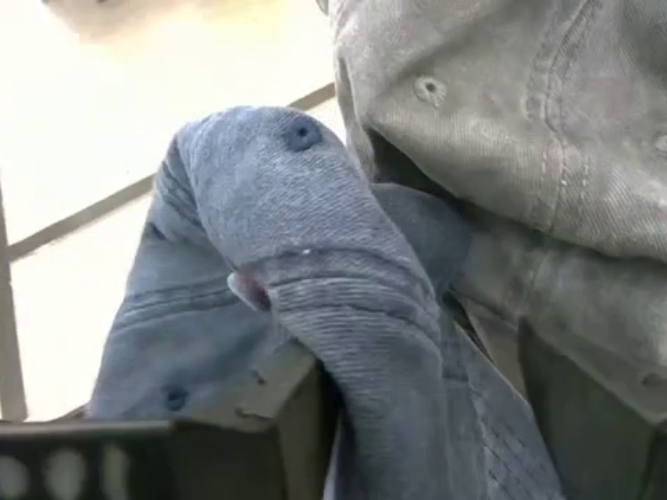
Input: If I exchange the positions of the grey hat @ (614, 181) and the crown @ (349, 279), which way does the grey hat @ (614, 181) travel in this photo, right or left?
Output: Left
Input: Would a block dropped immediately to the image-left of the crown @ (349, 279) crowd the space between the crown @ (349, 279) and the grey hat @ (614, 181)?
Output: No
